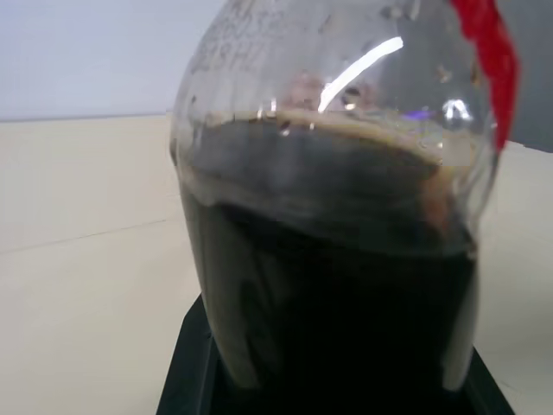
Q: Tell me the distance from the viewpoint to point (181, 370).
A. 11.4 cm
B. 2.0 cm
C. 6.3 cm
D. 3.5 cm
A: C
